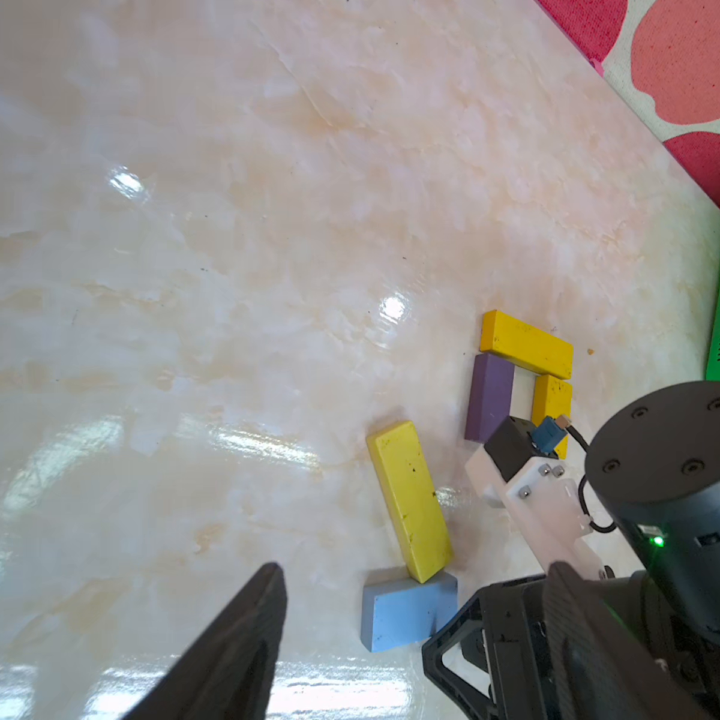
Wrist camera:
alignment offset from the gripper axis to the short light-blue block near <408, 608> = Left by 0.3 inches and down by 5.6 inches
end effector tip to the purple block near <492, 386> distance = 8.2 inches
the short yellow block near <552, 391> sideways correction = Right by 4.3 inches
the long yellow block near <396, 448> horizontal side vs hand = Left
remaining stroke from fingertips to the short light-blue block near <408, 608> = 3.4 inches
